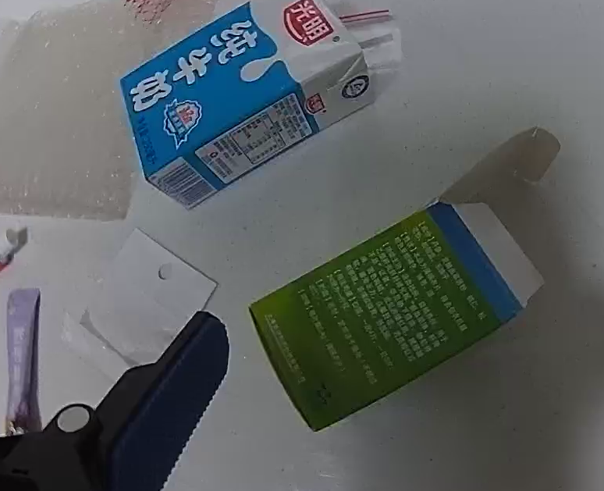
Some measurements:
Query: Which is nearer to us in this shot, the spot at [186, 6] or the spot at [223, 165]?
1: the spot at [186, 6]
2: the spot at [223, 165]
Result: 2
Query: In three-dimensional space, how far apart are the spot at [27, 208] and the spot at [223, 165]?
1: 66.6 cm
2: 32.0 cm
3: 15.3 cm
4: 7.4 cm
Result: 3
Query: Estimate how far the spot at [458, 371] lies from the spot at [296, 284] in the physical scene.
1: 7.5 cm
2: 4.0 cm
Result: 1
Query: From the camera, how far is the spot at [310, 410]?
1: 4.3 cm
2: 14.4 cm
3: 7.9 cm
Result: 2
Query: Give me the depth of the spot at [562, 22].
1: 7.8 cm
2: 4.7 cm
3: 21.1 cm
4: 12.8 cm
Result: 3
Query: does the spot at [296, 284] exceed 10 cm in distance from the camera
1: Yes
2: No
Result: 1
Query: Determine whether the spot at [27, 208] is located at a distance greater than 10 cm from the camera.
1: No
2: Yes
Result: 2
